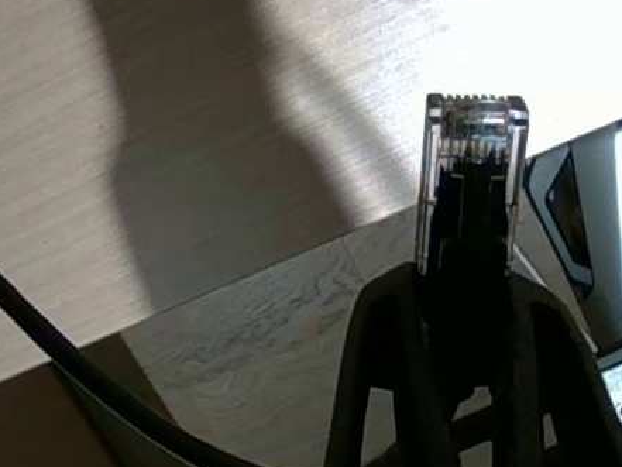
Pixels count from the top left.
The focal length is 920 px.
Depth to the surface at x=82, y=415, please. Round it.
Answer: Roughly 132 centimeters
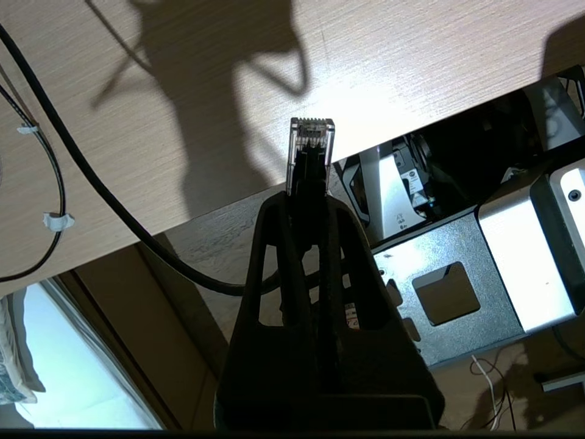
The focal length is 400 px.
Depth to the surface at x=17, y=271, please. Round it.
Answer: Roughly 49 centimeters
